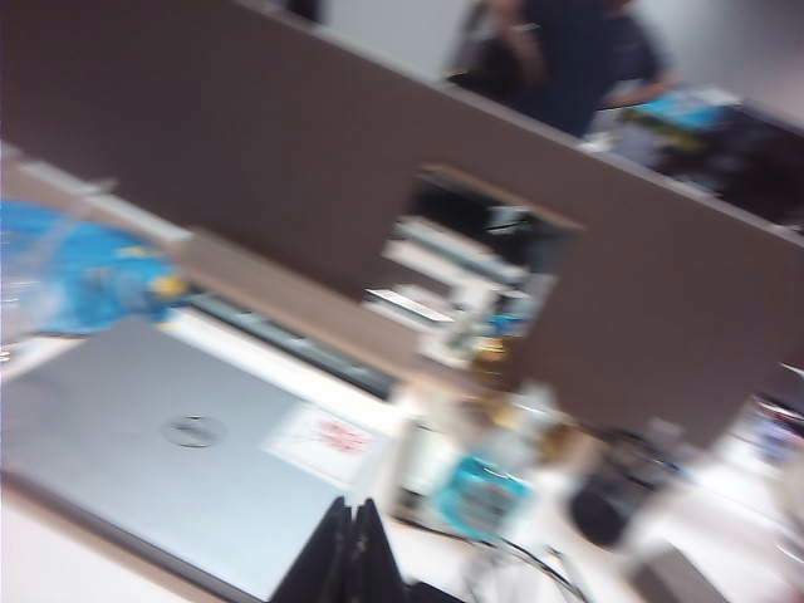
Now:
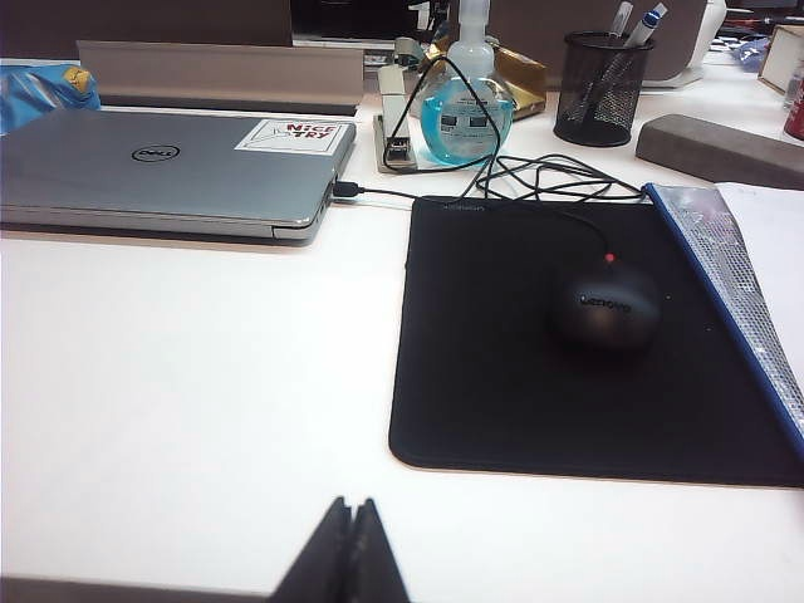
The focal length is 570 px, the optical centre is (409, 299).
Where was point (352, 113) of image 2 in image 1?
[395, 399]
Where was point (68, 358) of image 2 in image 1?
out of view
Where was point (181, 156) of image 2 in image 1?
[214, 446]
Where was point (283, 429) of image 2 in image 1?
out of view
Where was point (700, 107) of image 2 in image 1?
[710, 511]
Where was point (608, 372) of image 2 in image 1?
out of view
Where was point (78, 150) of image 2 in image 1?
[128, 395]
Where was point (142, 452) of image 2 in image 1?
out of view
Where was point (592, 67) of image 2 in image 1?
[618, 484]
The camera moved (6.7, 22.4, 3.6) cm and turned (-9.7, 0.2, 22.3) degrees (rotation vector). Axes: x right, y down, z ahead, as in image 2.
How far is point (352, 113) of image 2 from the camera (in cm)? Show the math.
In image 1: (395, 399)
Lens distortion: small
Without the rotation = (395, 399) rotated by (9.7, -0.2, -22.3) degrees = (413, 302)
Disparity in y = 302 - 113 = 189 px
Pixels from centre = 302 - 299 = 3 px
Depth = (focal length * move down - pixels from centre * move ahead) / disparity = (570 * 22.4 - 3 * 3.6) / 189 = (12768 - 10.8) / 189 = 12757.2 / 189 = 67.5 cm
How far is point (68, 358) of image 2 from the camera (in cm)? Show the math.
In image 1: out of view, so can't triangulate
Estimated depth ~ 31.3 cm
